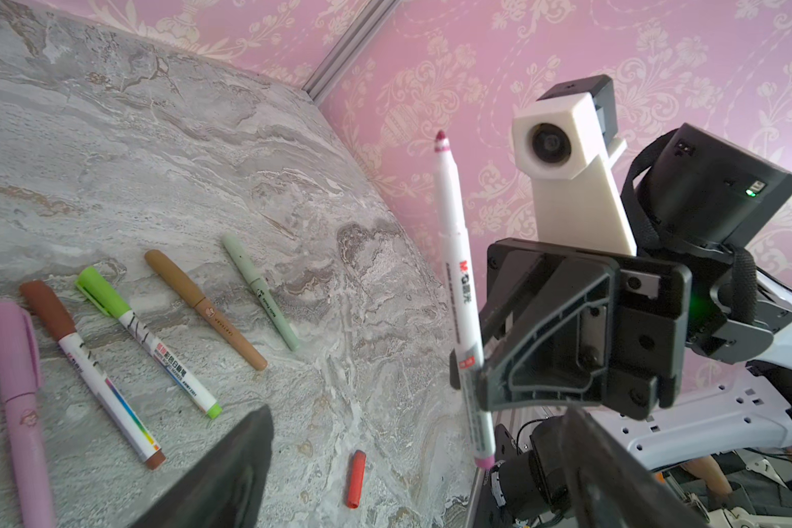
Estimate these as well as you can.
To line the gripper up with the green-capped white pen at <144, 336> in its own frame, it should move 8.1 inches left and 3.8 inches down.
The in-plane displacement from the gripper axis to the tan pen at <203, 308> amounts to 7.4 inches left and 4.2 inches down.
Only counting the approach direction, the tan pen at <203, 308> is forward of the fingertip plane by 7.1 inches.
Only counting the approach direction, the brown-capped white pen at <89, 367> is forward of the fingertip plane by 3.9 inches.
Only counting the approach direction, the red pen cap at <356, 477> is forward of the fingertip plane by 4.9 inches.
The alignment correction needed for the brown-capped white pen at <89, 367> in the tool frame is 8.4 inches left and 3.5 inches down.
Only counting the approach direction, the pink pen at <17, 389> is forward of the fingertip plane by 2.9 inches.
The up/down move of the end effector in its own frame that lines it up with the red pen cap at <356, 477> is 9.8 inches down.
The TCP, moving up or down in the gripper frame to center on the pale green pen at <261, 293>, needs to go 5.1 inches down.
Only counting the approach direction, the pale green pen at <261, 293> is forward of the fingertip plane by 9.0 inches.
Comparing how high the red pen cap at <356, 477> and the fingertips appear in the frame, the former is lower.
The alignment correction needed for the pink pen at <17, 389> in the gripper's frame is 9.0 inches left and 3.0 inches down.
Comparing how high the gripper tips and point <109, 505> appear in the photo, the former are higher.
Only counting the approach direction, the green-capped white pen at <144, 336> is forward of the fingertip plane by 5.3 inches.
